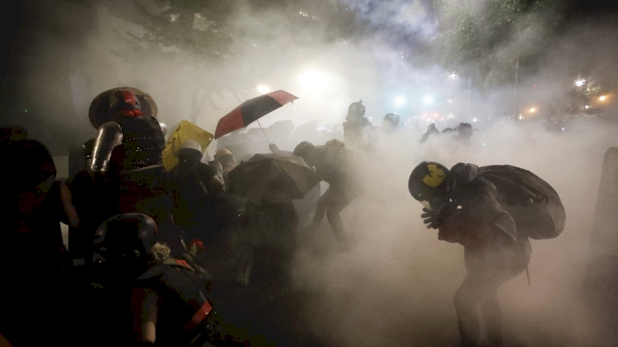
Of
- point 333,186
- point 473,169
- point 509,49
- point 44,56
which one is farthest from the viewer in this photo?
point 509,49

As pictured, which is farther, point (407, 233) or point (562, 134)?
point (562, 134)

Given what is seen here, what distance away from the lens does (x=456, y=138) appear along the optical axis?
6672 mm

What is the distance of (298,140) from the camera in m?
11.1

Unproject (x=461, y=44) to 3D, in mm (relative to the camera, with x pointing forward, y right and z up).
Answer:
(16047, 8586, 7306)

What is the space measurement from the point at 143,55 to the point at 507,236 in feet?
42.4

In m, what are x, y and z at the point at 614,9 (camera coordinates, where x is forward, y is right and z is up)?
(8.80, 9.46, 5.08)

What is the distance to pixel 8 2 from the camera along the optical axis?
7.55 meters

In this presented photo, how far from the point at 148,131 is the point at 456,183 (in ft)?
10.9

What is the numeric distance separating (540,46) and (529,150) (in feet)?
20.2

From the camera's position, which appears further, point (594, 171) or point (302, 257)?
point (594, 171)

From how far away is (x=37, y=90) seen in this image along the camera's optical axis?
8148 millimetres

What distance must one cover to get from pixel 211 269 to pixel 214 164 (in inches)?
66.3

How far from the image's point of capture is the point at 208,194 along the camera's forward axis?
3818mm

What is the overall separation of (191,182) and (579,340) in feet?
14.9

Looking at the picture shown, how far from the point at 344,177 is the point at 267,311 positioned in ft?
7.48

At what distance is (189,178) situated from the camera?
145 inches

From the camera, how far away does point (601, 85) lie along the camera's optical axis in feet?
52.9

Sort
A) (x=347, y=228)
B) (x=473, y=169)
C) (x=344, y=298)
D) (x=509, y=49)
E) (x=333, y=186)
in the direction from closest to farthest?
(x=473, y=169) → (x=344, y=298) → (x=333, y=186) → (x=347, y=228) → (x=509, y=49)

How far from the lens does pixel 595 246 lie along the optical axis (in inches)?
130

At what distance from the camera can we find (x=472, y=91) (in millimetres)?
19469

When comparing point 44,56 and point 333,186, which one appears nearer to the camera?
point 333,186

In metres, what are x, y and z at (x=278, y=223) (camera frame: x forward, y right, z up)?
(4.51, -0.48, -0.80)
